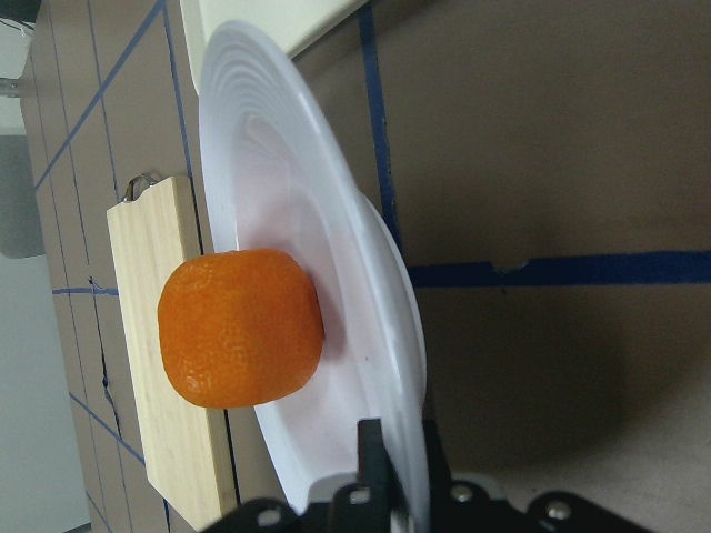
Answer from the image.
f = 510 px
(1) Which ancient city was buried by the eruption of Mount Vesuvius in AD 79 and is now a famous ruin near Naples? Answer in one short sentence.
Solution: The city was Pompeii.
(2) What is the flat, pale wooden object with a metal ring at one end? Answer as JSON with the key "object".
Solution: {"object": "cutting board"}
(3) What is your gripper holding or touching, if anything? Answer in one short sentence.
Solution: It is holding the rim of a white plate.
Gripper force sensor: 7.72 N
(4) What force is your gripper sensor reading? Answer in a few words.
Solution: 7.72 N
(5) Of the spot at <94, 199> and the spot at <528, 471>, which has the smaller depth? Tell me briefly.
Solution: The spot at <528, 471>.
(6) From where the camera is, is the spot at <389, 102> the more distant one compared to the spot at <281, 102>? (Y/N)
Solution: Y
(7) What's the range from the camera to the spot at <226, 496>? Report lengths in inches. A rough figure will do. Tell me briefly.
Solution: Depth: 17 in.
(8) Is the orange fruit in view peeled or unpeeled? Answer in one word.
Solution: Unpeeled
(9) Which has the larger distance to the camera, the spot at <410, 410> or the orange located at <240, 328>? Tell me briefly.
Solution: The orange located at <240, 328>, I'd say.
